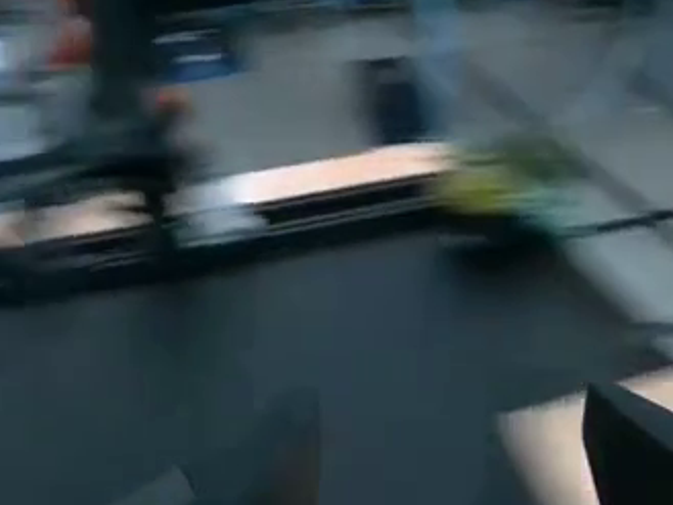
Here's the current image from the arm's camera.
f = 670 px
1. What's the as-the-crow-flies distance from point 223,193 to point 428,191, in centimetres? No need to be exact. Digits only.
22
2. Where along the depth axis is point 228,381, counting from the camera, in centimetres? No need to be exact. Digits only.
53
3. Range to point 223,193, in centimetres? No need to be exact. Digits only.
74
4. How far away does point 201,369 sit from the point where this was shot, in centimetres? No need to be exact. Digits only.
54
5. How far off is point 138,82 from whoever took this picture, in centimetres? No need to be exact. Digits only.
58
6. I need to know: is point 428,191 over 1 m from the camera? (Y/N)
N.
